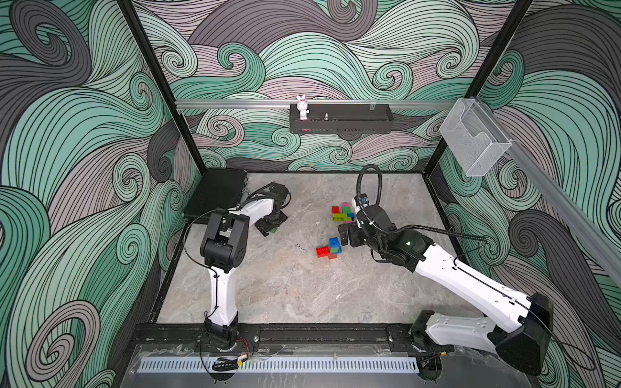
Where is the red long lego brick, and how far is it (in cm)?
(323, 251), 88.6 cm
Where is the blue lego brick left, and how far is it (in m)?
(334, 241), 0.850 m
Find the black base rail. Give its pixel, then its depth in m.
(370, 337), 0.764 m
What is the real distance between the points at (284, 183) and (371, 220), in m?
0.708
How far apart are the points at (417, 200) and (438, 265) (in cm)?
70.4
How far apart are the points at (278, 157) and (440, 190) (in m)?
0.828
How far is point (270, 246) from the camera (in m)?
0.965
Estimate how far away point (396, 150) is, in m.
1.177
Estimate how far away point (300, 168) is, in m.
1.263
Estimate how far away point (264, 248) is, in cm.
96.0
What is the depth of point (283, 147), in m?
1.166
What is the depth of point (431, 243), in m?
0.511
